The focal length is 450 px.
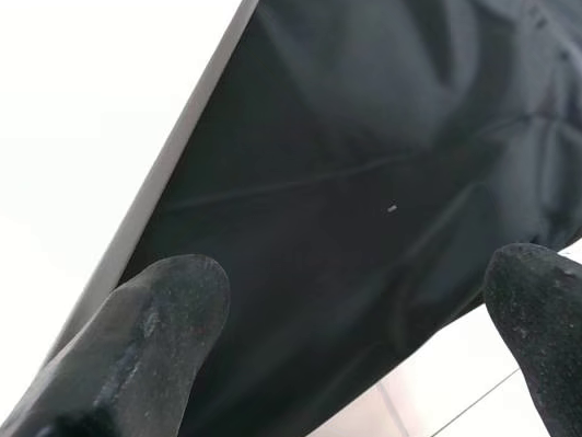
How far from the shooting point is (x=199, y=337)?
8.7 centimetres

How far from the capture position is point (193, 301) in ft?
0.273

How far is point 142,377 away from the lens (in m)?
0.063

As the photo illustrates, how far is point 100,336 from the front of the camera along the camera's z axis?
0.064 m

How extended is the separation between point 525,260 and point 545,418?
29 mm

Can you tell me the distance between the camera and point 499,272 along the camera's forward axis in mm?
93

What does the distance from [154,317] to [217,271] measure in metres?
0.032

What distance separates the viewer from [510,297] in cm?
8.8

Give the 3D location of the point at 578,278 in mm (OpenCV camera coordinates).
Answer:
(48, 10, 72)

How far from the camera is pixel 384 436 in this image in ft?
2.757

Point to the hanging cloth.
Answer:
[398, 157]

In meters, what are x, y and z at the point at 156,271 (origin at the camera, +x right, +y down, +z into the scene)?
(-0.025, 0.010, 0.083)

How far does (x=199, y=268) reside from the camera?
0.092m
